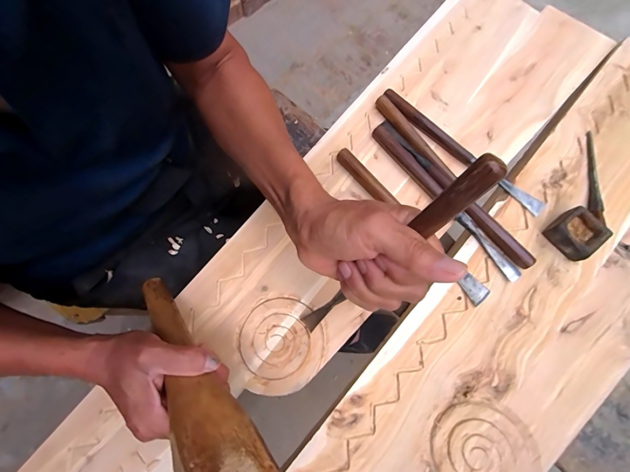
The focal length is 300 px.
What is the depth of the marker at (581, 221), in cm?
37.7
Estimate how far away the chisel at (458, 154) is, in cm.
40.7
